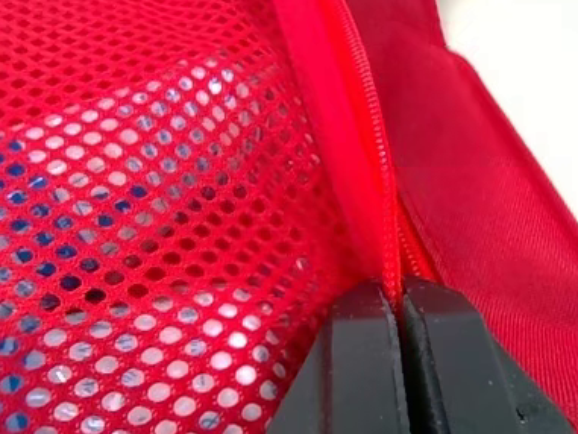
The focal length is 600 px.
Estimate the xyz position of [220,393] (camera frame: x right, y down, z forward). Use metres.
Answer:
(-0.010, 0.026, 0.089)

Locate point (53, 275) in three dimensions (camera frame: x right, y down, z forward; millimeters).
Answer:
(-36, 9, 95)

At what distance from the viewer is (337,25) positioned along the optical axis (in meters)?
0.121

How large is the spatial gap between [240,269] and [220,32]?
5.7cm

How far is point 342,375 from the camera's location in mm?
66

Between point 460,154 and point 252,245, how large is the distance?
2.19 inches

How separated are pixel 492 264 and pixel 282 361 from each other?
0.153ft

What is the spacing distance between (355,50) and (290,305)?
51 millimetres

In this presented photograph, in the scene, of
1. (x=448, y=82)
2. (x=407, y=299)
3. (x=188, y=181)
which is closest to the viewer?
(x=407, y=299)

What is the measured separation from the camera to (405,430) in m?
0.060

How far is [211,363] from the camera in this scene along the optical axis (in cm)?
9.0

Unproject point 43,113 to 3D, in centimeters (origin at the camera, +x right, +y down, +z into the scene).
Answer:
(-4.4, -1.9, 11.2)

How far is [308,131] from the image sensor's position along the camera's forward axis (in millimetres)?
118

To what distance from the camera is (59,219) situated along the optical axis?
0.101m

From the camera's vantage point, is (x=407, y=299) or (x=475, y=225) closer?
(x=407, y=299)

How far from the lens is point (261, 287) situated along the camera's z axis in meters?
0.099

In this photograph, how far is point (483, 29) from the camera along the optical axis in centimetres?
17.0

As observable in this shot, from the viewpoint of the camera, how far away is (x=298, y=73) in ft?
0.411

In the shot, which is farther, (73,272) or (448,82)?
(448,82)

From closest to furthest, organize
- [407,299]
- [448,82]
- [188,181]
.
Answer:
[407,299] < [188,181] < [448,82]

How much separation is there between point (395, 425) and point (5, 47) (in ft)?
0.348

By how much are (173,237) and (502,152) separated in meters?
0.077
